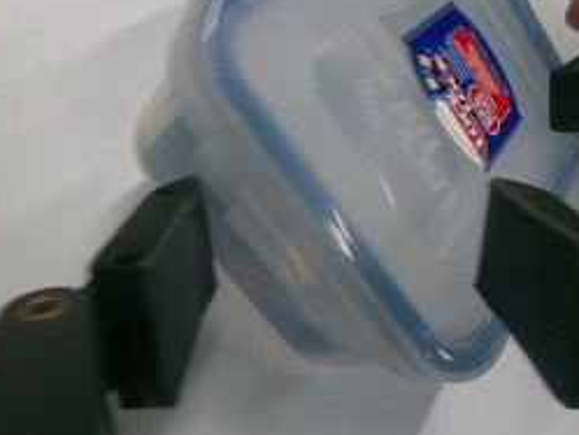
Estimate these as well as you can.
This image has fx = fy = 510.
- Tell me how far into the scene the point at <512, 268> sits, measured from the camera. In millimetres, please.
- 92 millimeters
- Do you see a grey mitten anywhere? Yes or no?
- no
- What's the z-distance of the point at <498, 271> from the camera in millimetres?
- 97 millimeters
